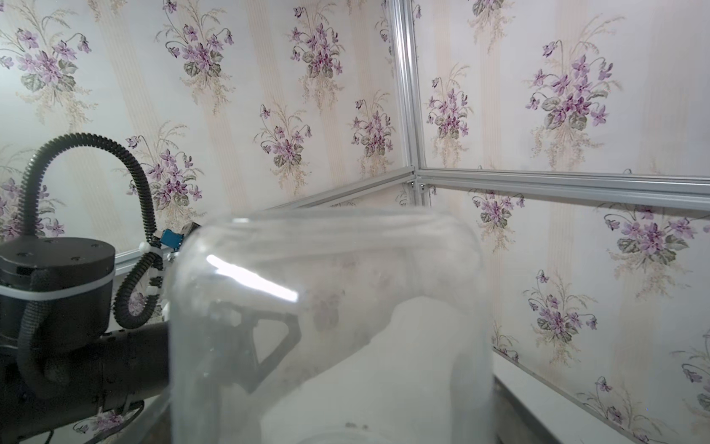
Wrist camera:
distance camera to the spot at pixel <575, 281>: 52.8 centimetres
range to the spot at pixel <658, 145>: 39.8 centimetres
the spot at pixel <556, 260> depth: 54.7 centimetres
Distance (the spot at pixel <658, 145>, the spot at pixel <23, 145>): 90.3 centimetres
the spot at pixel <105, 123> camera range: 43.9 centimetres
